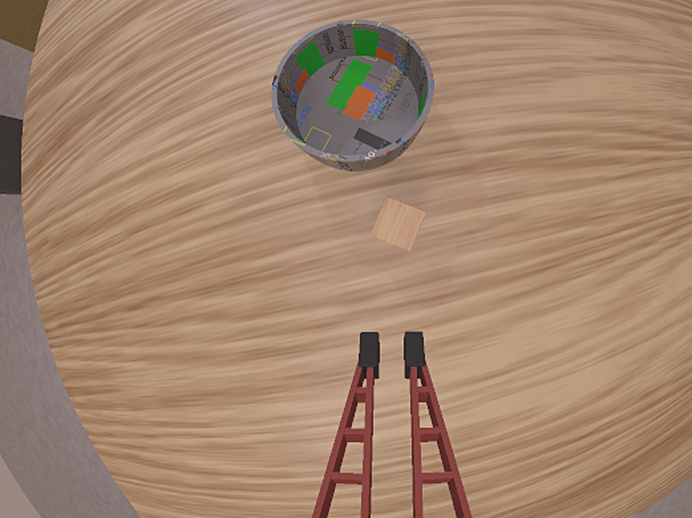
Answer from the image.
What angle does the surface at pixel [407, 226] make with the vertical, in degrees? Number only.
90
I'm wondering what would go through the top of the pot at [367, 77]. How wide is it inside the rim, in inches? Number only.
4
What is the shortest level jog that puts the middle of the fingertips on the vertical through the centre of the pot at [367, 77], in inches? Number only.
5
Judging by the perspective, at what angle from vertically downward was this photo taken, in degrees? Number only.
9
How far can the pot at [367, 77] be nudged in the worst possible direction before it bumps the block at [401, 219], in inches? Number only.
1
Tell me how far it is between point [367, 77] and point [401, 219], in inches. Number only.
5
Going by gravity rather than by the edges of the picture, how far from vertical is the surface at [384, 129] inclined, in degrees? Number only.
90
